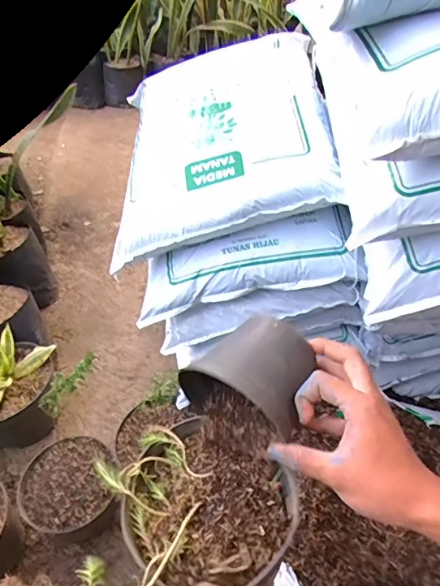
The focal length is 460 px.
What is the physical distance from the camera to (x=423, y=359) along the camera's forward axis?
80.5 cm

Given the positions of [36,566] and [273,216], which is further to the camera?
[36,566]

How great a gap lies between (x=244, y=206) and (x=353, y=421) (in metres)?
0.300

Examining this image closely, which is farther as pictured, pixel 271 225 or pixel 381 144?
pixel 271 225

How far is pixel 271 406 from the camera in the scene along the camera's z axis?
38.6 centimetres

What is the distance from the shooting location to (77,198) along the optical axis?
1.480 m

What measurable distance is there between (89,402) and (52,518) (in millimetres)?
277

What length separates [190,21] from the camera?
6.623 feet

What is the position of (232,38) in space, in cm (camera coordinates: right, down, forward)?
(5.6, -113.1, 205.0)

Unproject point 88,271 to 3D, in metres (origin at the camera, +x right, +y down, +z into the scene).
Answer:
(-0.344, -0.057, 1.212)

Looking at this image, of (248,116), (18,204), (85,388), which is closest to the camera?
(248,116)

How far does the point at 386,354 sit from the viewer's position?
2.501 ft

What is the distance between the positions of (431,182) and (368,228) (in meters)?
0.071

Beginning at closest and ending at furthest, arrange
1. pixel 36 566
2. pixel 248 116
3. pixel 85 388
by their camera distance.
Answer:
pixel 248 116 → pixel 36 566 → pixel 85 388

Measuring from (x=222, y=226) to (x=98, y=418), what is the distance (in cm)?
50.3

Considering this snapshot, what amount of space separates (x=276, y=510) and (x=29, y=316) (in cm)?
66.8

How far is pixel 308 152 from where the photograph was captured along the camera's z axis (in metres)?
0.582

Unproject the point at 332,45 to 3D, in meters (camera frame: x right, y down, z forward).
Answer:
(0.146, -0.321, 0.599)

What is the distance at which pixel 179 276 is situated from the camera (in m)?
0.636

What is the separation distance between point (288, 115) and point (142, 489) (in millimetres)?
499

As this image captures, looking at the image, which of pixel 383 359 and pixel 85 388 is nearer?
pixel 383 359

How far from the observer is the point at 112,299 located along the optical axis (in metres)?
1.131

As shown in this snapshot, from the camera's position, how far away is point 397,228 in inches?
17.94
